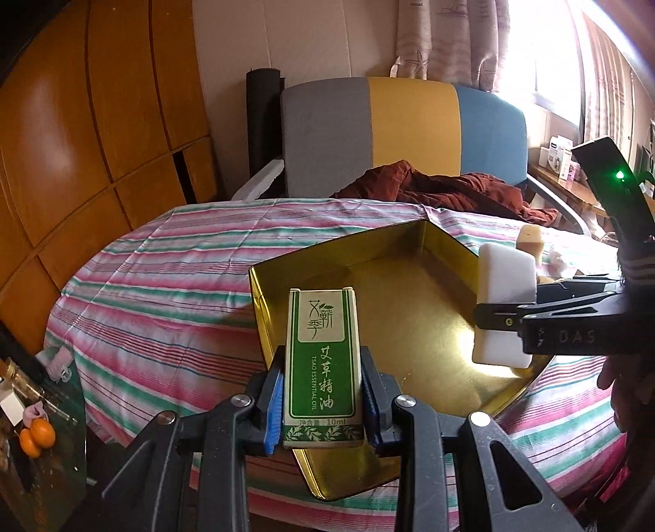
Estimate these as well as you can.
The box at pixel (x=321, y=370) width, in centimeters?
3.1 centimeters
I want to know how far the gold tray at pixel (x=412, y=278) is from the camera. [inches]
13.0 inches
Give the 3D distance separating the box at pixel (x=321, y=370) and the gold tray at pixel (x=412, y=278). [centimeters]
26.7 centimeters
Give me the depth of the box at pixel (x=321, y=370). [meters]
0.097 meters
